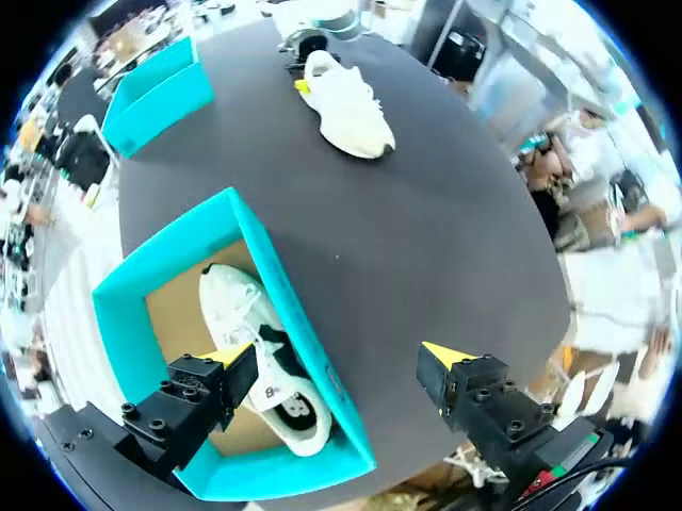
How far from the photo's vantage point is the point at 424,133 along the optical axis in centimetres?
42.6

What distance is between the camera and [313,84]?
0.335m

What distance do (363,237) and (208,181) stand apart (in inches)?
12.53

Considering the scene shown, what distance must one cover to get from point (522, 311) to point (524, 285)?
0.194 ft

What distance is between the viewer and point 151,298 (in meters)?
0.314

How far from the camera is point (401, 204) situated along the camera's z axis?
15.27 inches

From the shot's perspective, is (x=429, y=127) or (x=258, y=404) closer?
(x=258, y=404)

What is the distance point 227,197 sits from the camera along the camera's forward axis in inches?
8.98

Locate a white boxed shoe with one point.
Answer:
(260, 358)

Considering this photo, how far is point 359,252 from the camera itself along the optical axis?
0.366m

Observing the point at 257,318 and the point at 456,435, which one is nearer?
the point at 257,318

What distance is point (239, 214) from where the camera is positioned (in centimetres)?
21.7

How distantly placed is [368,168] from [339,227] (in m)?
0.131

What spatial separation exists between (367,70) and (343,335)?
661 mm

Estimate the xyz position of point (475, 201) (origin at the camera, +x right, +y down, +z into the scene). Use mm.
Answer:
(292, -127, 407)

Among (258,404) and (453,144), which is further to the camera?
(453,144)

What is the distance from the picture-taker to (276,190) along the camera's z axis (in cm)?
37.4

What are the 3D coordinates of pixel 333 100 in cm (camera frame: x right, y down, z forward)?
(-1.1, -28.4, 32.6)
